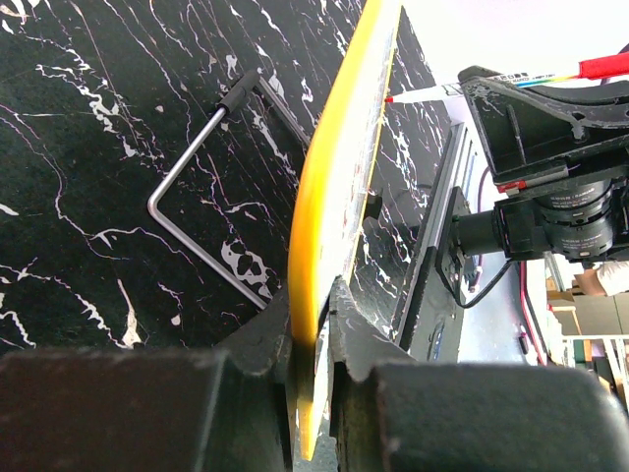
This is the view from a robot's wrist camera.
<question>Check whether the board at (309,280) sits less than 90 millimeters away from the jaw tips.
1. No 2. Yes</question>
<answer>2.</answer>
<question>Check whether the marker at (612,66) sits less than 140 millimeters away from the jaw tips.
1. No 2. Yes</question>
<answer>1.</answer>
